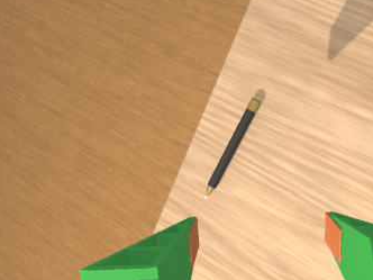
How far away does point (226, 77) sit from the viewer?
11.02 inches

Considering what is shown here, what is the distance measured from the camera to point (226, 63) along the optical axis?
280 mm

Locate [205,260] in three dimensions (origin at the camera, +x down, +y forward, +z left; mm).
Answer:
(113, 285, -20)

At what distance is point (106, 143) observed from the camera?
1.51 m

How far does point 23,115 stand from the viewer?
5.803 feet

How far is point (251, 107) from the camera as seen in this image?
0.26 metres

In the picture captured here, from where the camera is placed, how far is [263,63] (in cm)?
26.4

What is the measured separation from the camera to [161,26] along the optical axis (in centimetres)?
138.2

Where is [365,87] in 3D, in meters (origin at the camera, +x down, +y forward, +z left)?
(-0.040, 0.224, -0.136)

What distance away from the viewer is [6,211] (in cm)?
184.0

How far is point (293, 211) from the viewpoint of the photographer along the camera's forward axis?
246 mm
